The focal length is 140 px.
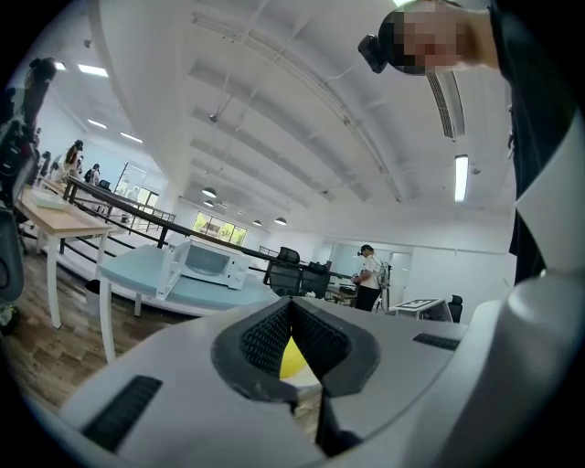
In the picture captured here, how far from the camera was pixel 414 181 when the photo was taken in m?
2.620

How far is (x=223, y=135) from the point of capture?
3385mm

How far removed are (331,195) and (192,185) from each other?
6.150 meters

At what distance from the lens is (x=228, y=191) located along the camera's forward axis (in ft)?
19.910

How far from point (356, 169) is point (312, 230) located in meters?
3.075

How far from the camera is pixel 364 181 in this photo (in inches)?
139.52

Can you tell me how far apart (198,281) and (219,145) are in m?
4.789

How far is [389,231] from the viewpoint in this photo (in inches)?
143.25

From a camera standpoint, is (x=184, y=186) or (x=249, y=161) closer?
(x=249, y=161)

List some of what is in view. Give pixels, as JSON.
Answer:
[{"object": "corn", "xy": [291, 357]}]

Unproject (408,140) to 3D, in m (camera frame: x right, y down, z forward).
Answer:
(2.134, -1.690, 1.815)

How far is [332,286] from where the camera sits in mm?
2524

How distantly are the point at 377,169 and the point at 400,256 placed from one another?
3.262 metres

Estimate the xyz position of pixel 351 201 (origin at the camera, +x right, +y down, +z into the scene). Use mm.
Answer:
(2185, -1120, 4808)

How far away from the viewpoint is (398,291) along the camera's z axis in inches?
146.45

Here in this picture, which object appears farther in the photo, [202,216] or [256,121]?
[202,216]

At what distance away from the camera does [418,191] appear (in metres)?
2.856

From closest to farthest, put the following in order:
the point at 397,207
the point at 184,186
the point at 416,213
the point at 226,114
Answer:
the point at 226,114, the point at 416,213, the point at 397,207, the point at 184,186
